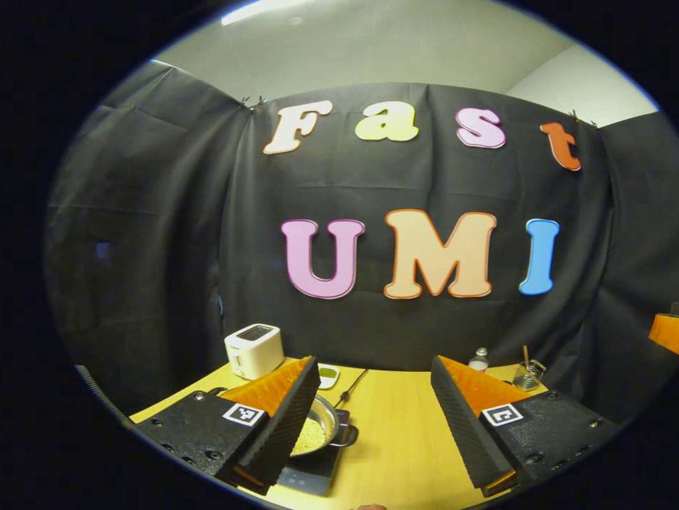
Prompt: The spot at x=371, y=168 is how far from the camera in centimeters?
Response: 69 centimeters

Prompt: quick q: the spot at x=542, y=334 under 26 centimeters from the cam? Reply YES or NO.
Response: NO

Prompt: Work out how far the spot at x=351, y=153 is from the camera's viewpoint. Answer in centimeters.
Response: 72 centimeters

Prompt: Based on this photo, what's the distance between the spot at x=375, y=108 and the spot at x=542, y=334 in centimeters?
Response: 117 centimeters

